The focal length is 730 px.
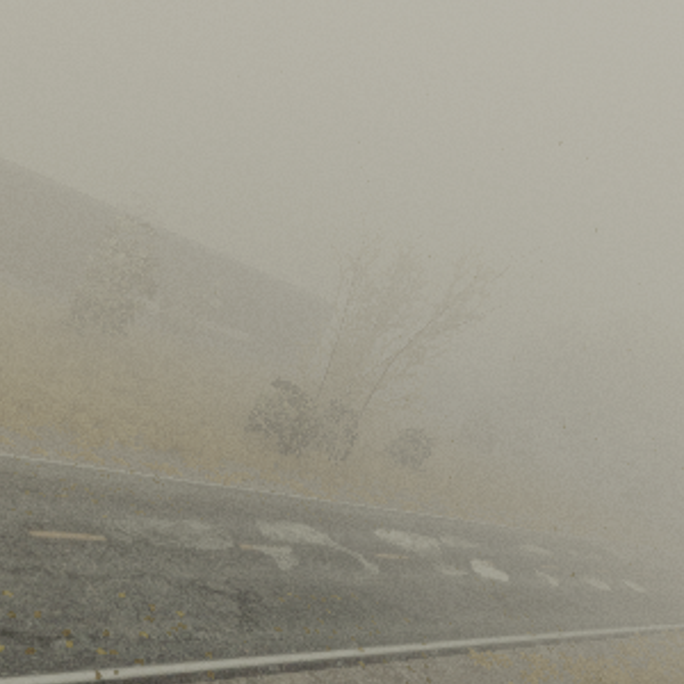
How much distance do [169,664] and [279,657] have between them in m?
2.40

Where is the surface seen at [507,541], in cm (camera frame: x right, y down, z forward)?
(668, 792, 2989)

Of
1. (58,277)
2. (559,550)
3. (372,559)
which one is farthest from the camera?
(58,277)

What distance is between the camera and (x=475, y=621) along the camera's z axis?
19.7 m

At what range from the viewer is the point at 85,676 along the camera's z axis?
35.4 feet

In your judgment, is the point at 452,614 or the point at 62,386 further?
the point at 62,386

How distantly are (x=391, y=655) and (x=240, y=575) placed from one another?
141 inches

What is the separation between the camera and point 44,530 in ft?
45.6

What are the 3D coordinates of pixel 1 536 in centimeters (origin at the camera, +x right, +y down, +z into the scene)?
(-588, 333, 1301)

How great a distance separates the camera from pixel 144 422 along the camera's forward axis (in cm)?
2404

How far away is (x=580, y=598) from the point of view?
87.0 ft

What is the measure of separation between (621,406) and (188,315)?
33.5 metres

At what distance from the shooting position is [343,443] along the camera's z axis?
98.1 feet

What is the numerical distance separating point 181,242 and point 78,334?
39.0ft

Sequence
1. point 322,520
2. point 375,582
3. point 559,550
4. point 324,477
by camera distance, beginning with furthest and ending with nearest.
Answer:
1. point 559,550
2. point 324,477
3. point 322,520
4. point 375,582

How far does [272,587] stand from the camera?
1603 cm

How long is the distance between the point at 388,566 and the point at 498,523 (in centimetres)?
1395

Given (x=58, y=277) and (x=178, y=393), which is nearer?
(x=178, y=393)

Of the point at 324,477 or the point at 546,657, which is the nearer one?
the point at 546,657
